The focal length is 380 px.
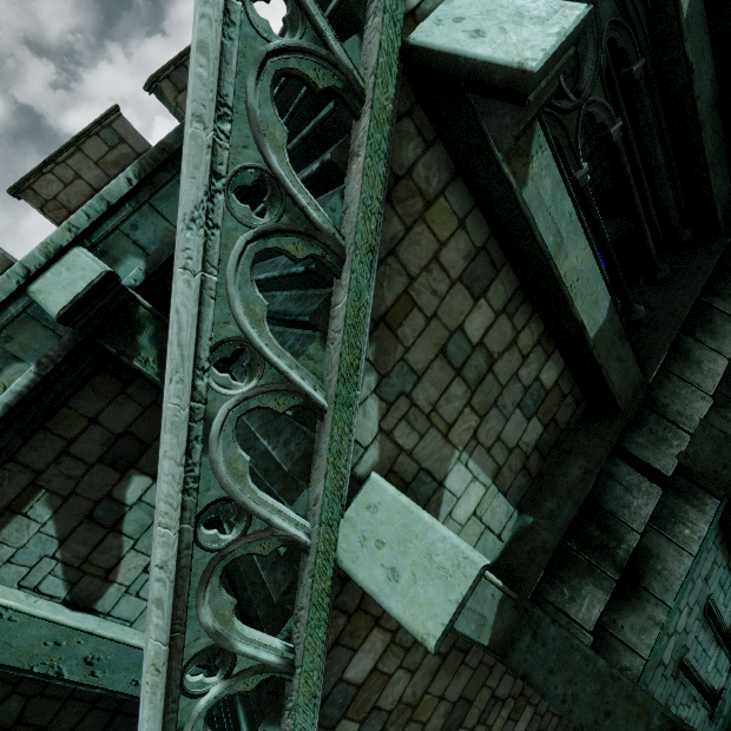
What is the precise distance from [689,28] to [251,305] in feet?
18.6

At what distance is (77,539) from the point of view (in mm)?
4381

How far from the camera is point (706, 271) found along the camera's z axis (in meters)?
5.22

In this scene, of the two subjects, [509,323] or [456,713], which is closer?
[509,323]

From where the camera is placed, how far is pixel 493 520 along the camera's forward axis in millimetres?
4321

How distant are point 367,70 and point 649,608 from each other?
589 centimetres

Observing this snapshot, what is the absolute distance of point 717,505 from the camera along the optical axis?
4.49 metres

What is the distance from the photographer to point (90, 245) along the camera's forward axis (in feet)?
12.5

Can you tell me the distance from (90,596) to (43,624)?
1.55 ft

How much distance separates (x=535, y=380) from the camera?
4334 mm

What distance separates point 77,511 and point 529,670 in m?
5.32

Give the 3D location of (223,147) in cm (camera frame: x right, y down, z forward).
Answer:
(-84, -129, 224)

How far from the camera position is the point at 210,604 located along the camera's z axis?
264 centimetres

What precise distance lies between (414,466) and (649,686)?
185 inches

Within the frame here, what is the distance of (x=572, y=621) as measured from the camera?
13.5 feet

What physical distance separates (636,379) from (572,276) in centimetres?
195

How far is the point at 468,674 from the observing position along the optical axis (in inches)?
177

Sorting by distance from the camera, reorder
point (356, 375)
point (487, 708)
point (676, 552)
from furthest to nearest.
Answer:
point (487, 708) > point (676, 552) > point (356, 375)

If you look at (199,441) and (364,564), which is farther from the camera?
(364,564)

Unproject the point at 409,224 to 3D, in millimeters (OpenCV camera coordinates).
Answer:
(369, -1167, 3141)

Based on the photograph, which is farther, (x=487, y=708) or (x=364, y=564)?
(x=487, y=708)

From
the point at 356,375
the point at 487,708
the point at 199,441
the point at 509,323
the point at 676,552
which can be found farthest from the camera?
the point at 487,708

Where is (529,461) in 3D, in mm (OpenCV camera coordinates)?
(1959, 1146, 4492)
